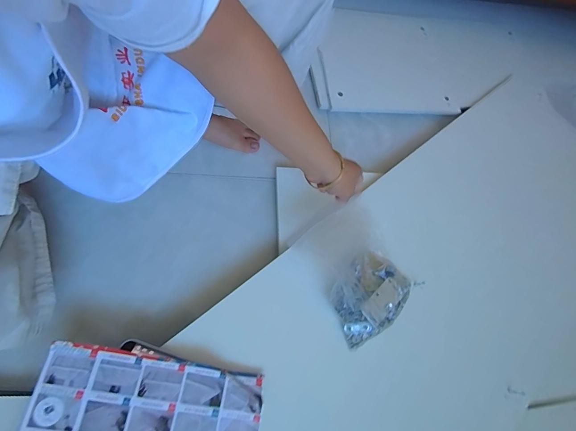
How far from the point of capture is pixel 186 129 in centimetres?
43.7

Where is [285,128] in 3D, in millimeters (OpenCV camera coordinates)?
(-2, -104, 382)

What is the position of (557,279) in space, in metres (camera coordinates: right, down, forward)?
(0.678, 0.161, 0.803)

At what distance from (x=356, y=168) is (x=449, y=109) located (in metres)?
0.418

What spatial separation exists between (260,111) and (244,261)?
0.289 meters

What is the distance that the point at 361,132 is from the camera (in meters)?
0.695

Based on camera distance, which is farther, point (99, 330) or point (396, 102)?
point (396, 102)

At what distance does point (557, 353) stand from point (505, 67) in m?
0.720

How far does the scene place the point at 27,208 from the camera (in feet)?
1.390

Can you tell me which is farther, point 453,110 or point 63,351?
point 453,110

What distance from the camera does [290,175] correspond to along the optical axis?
23.42 inches

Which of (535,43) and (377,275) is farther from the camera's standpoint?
(535,43)

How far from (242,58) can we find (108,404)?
0.428 metres

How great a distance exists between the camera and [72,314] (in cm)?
49.1

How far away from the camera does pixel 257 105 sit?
353 mm

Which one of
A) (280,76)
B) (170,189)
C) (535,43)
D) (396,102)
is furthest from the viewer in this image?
(535,43)

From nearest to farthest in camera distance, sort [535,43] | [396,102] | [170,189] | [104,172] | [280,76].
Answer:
[280,76], [104,172], [170,189], [396,102], [535,43]

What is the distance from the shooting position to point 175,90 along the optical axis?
40.9cm

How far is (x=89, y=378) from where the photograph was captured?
0.395 meters

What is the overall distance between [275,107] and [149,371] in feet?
1.190

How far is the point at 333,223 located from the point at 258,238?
0.468ft

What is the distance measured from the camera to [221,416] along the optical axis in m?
0.408

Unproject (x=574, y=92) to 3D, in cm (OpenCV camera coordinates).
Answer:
(81.6, -35.0, 91.1)
